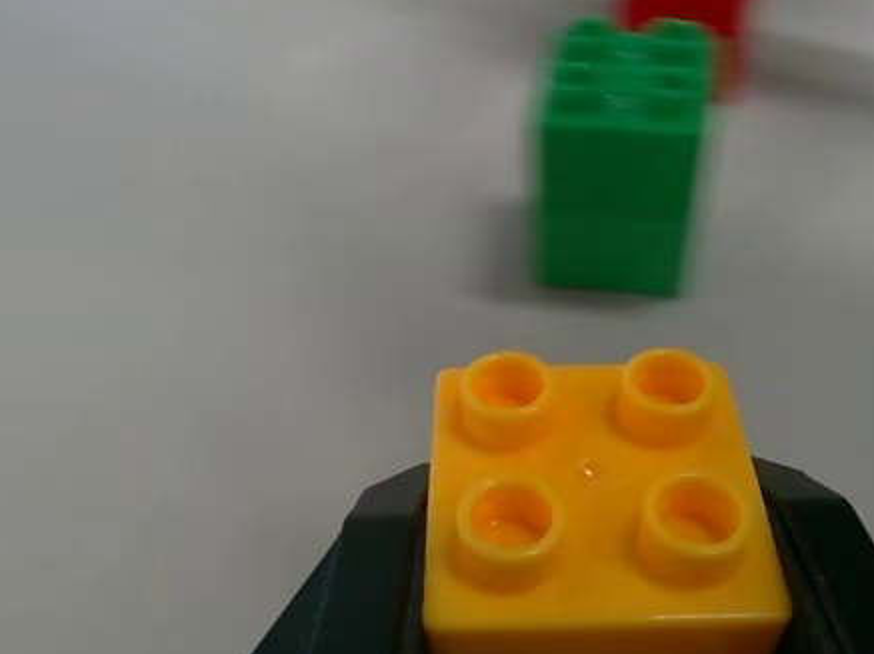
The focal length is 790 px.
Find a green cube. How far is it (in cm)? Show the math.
Position in the image: (623, 153)
Endpoints: (606, 290), (632, 30)
Apparent span = √((632 - 606)² + (290 - 30)²) = 261 px
Physical span ≈ 4.8 cm
Distance = focal length · physical span / apparent span = 790 · 4.8 / 261 = 14.5 cm
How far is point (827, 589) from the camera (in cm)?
6.7
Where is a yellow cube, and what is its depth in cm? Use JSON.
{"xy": [605, 565], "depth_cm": 7.0}
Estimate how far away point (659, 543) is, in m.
0.068
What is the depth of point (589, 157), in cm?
13.7
